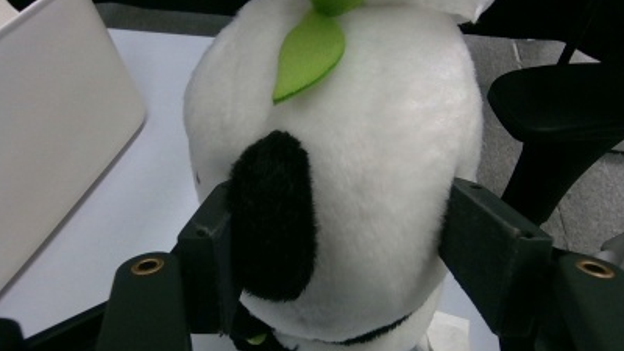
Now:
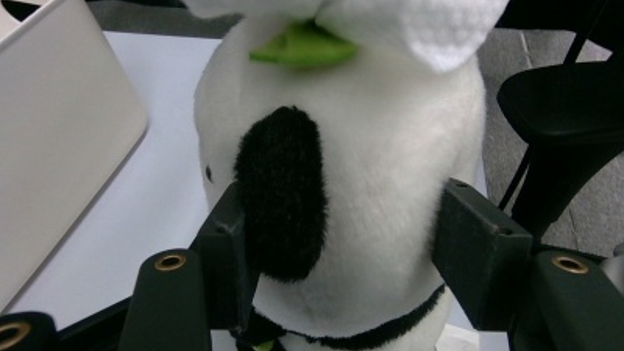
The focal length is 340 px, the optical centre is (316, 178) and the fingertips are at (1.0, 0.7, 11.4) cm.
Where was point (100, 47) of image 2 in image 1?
[101, 39]
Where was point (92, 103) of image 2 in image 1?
[92, 93]
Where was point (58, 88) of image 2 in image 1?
[57, 76]
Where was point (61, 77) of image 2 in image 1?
[61, 65]
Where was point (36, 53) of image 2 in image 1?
[36, 41]
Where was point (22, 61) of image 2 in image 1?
[22, 48]
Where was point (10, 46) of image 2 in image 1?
[9, 33]
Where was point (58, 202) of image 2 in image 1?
[53, 191]
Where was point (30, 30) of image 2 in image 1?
[30, 19]
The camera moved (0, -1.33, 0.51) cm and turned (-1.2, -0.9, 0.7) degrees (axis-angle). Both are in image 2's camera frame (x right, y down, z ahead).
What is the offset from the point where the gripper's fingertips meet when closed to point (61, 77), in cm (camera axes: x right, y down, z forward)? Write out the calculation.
Same point in image 1: (61, 65)
Lens distortion: small
Corrected for the turn = (61, 65) rotated by (1.2, 0.9, -0.7) degrees = (66, 61)
Parallax in y = 61 − 77 = -16 px
Pixels from centre = 61 − 178 = -117 px
Depth = (focal length × move down − pixels from centre × move ahead) ÷ parallax = (340 × (-1.33) − (-117) × 0.51) ÷ (-16) = (-452.2 − (-59.67)) ÷ (-16) = -392.53 ÷ (-16) = 24.5 cm
Right of the camera ≈ -18.6 cm
Down from the camera ≈ -7.4 cm
Offset = (right, down, depth) − fingertips = (-18.6, -7.4, 24.5) − (1.0, 0.7, 11.4) = (-19.6, -8.1, 13.1) cm
Would closing now pinch that exact spot? no
